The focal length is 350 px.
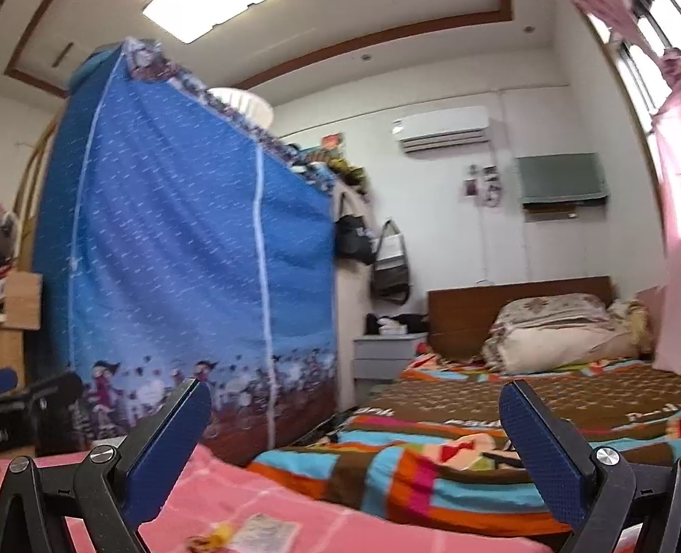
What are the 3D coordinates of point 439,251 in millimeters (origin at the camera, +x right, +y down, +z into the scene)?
(761, -192, 2584)

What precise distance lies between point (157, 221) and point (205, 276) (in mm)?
248

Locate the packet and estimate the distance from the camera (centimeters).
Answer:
(267, 528), 25.8 centimeters

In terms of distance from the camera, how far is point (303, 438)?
4.938 feet

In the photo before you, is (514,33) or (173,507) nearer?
(173,507)

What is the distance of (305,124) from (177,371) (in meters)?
3.01

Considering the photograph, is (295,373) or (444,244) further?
(444,244)

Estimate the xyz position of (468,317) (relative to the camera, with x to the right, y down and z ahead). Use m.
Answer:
(0.895, 0.285, 2.290)

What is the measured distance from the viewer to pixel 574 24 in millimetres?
1586

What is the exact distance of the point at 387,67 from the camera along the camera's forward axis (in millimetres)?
2924

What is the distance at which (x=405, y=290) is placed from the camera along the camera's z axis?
2.60 m

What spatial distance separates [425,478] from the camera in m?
0.52

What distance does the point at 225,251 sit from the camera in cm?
118.7

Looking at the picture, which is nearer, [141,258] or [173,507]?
[173,507]

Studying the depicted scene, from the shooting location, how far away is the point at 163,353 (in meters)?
0.89

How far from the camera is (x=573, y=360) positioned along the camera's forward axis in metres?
1.50

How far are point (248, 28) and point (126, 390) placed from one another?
3.09 m

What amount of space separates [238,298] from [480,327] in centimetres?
169.3
